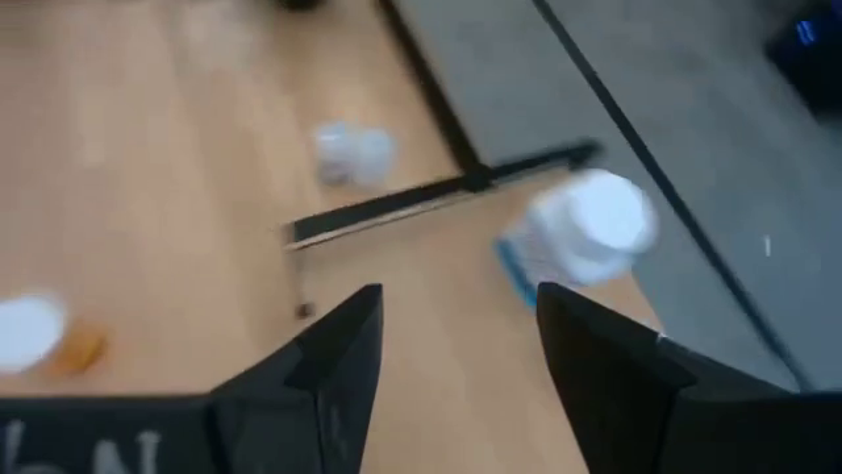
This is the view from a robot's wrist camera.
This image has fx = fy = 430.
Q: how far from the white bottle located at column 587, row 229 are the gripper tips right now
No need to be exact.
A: 97mm
